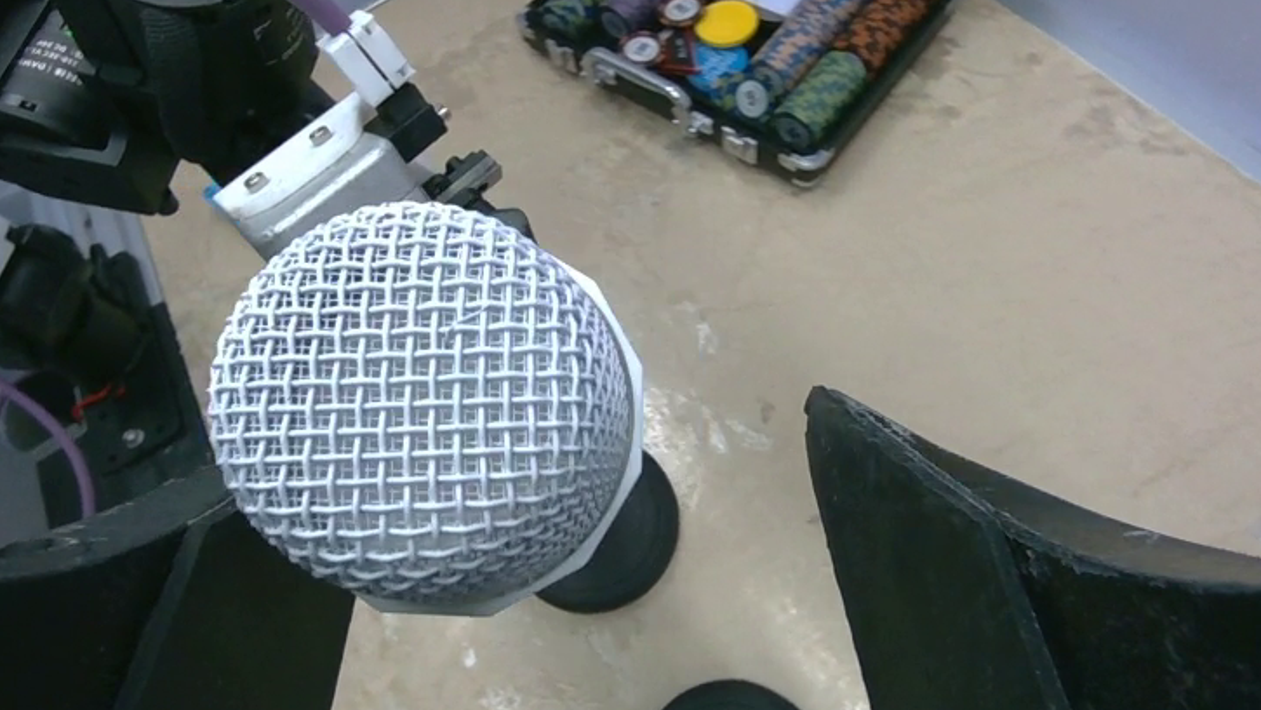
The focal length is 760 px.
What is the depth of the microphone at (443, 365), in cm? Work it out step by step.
Real size ≈ 4.5 cm
Edge pixels: (443, 206), (443, 613)
Apparent size = 613 − 206 = 407 px
Depth = focal length × real size ÷ apparent size = 760 × 4.5 ÷ 407 = 8.4 cm
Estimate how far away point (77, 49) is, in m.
0.272
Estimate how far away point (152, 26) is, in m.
0.216
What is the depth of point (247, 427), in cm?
8.0
